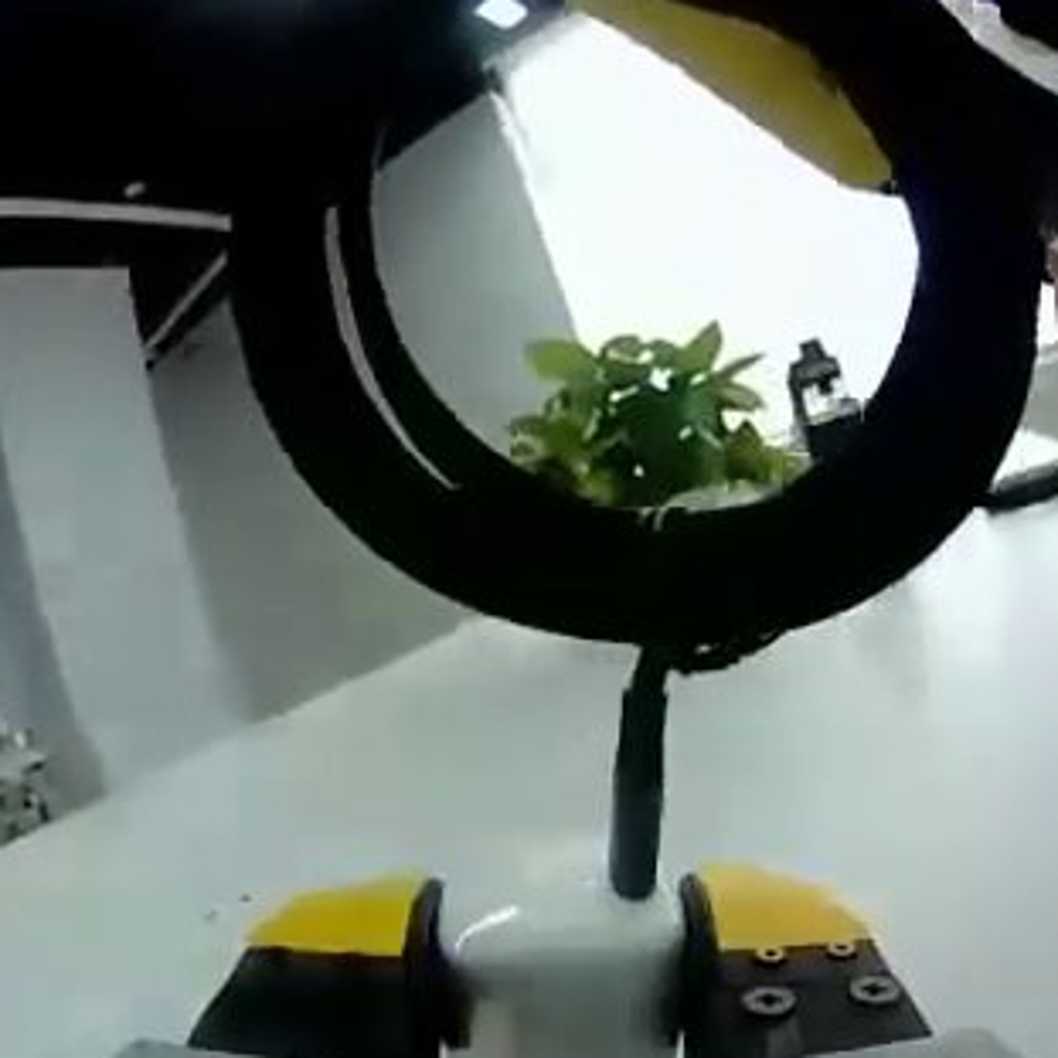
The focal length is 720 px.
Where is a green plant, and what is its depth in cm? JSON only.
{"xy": [641, 423], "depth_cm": 81.5}
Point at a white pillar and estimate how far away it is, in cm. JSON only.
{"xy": [113, 675], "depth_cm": 240.5}
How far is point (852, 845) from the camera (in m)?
0.251
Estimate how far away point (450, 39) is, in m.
0.069
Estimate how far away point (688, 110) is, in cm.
202.4
